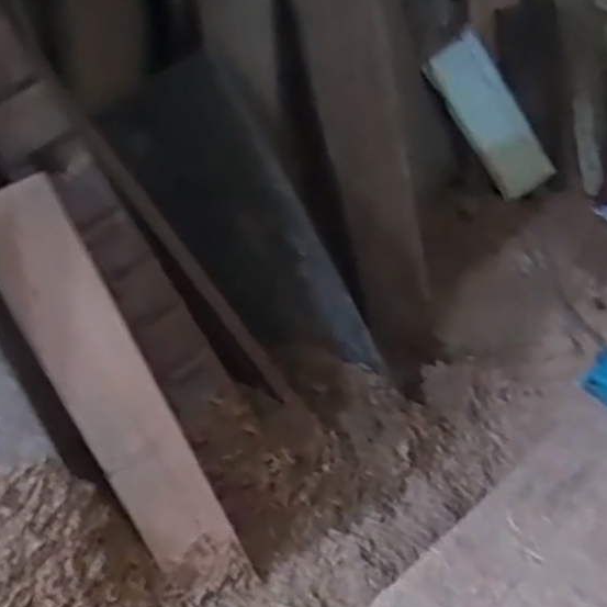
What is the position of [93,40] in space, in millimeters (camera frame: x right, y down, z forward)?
(-347, -436, 1255)

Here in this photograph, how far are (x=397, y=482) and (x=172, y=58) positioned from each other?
0.780m

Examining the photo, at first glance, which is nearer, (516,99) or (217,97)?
(217,97)

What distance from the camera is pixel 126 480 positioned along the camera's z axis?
1.013 metres

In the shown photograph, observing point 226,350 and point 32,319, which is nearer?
point 32,319

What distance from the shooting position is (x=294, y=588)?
3.574 ft

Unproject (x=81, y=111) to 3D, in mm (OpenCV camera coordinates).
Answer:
(-344, -298, 1174)

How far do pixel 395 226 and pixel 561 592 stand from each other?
0.961 meters

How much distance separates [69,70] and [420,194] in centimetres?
78.1

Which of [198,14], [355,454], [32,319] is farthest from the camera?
[355,454]

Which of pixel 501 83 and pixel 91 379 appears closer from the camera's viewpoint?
pixel 91 379

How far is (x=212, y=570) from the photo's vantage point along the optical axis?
41.81 inches

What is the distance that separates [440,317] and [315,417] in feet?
1.516

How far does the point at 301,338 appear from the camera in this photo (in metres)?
1.312

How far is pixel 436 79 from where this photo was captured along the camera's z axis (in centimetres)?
171.6

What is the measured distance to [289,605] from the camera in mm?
1066

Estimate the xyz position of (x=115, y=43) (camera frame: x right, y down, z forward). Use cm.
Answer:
(-31.3, -43.5, 126.5)

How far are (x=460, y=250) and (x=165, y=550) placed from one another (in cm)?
94.1

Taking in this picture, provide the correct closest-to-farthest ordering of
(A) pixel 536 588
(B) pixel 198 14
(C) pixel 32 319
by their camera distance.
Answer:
(A) pixel 536 588 → (C) pixel 32 319 → (B) pixel 198 14

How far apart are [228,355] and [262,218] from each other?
9.00 inches

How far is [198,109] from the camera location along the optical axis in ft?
3.756

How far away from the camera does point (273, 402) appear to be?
3.930 ft

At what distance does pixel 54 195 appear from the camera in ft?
2.943
